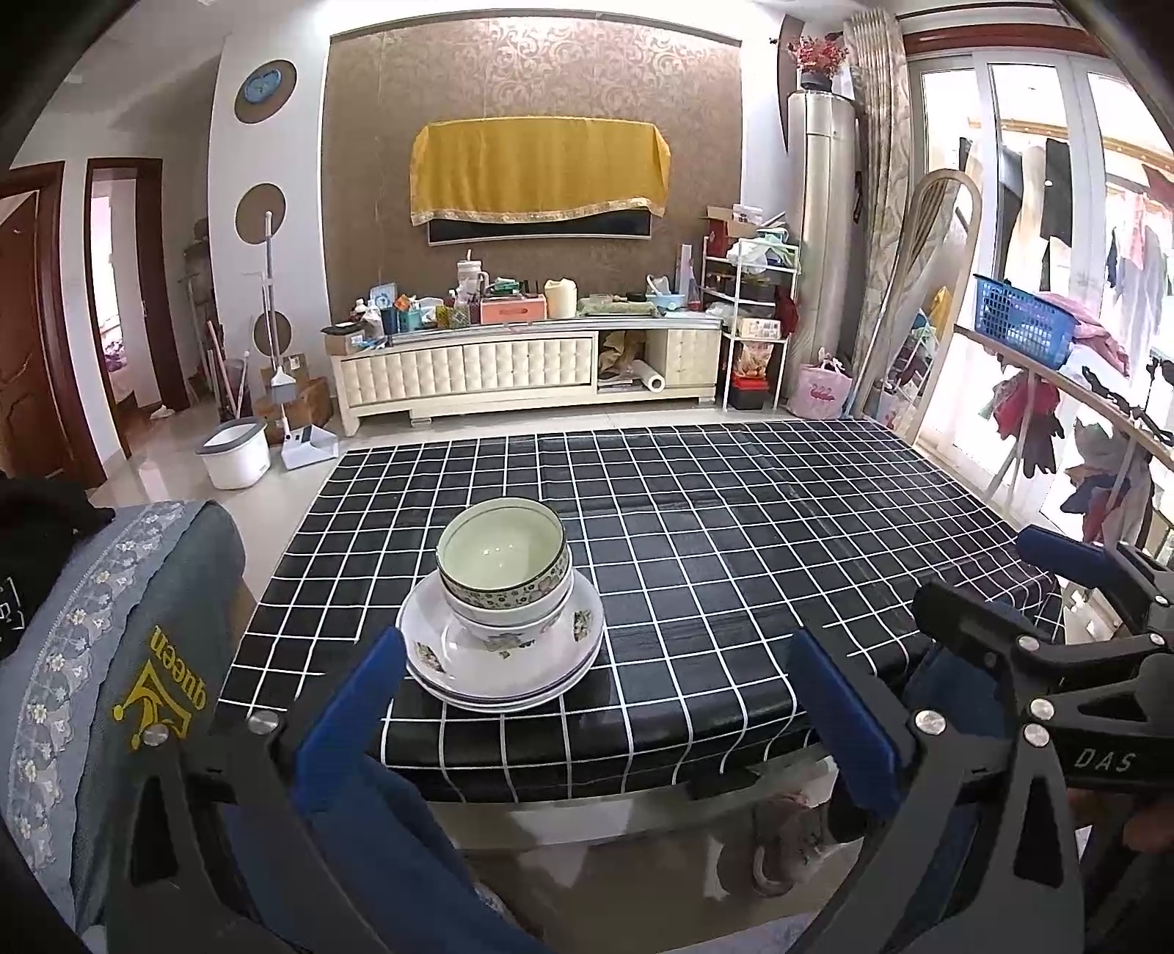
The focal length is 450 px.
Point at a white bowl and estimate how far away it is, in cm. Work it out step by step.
Location: (503, 555)
Opposite edges: (438, 567), (565, 539)
Size in the image = √((565 - 438)² + (567 - 539)²) = 130 px
Actual size ≈ 10.0 cm
Depth = focal length × actual size / size in the image = 450 × 10.0 / 130 = 34.6 cm
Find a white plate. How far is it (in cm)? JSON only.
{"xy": [446, 657], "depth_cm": 35.6}
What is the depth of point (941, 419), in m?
1.73
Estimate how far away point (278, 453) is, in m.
1.65
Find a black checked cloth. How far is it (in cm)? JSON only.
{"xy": [715, 538], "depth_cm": 54.9}
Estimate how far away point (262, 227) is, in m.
1.45
